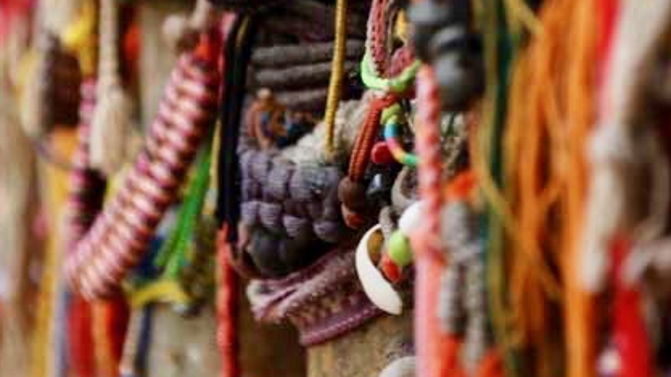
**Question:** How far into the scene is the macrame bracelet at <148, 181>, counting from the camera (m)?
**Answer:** The z-distance from the camera to the macrame bracelet at <148, 181> is 1.90 metres.

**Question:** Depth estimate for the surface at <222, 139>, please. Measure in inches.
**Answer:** From the lens, the surface at <222, 139> is about 73 inches away.

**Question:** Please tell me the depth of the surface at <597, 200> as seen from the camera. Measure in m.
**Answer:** Seen from the camera, the surface at <597, 200> lies at a depth of 1.51 metres.

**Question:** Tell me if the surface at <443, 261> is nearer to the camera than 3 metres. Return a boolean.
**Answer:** True

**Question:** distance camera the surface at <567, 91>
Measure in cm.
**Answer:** The surface at <567, 91> has a depth from the camera of 155 centimetres.

